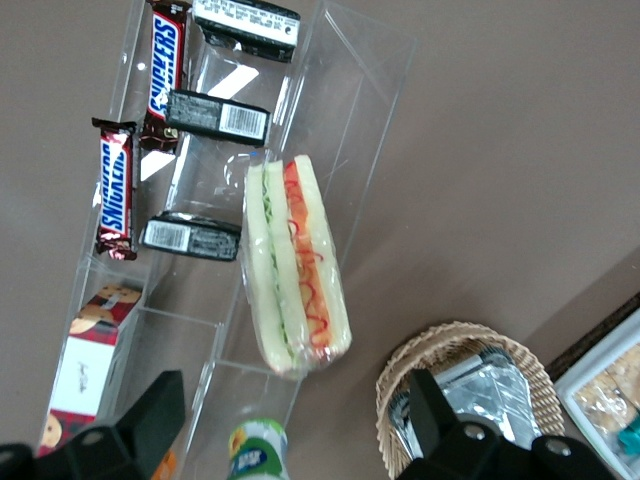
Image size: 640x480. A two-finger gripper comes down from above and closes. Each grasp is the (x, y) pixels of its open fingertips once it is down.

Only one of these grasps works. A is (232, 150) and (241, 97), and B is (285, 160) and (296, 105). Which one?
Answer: A

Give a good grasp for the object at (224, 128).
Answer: [[218, 153], [228, 87]]

